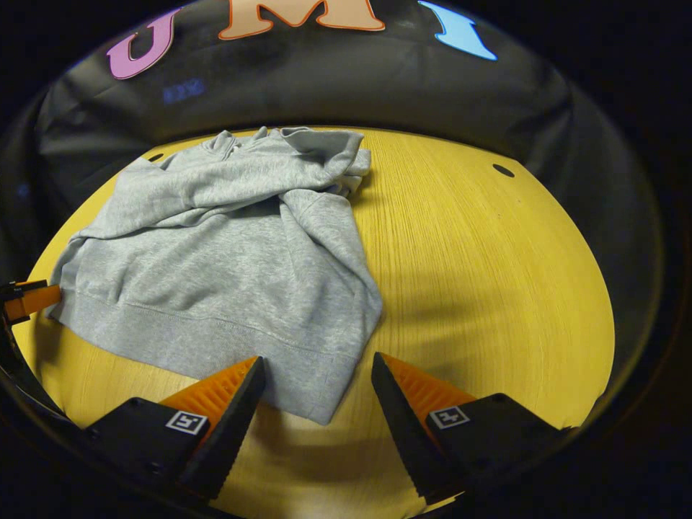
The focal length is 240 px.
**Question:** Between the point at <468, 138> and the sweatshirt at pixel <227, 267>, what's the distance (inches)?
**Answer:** I'd say 25.4 in.

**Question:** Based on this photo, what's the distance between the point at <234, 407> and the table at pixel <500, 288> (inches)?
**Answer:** Around 9.6 in, point to point.

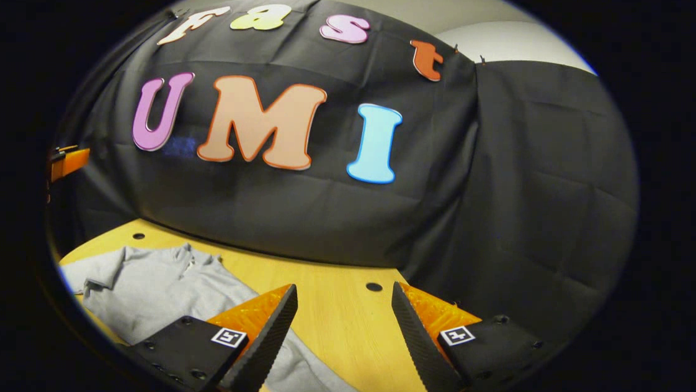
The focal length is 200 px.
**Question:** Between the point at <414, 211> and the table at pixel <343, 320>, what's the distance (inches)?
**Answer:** I'd say 19.7 in.

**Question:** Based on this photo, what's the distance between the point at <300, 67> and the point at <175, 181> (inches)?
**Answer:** Around 24.9 in, point to point.

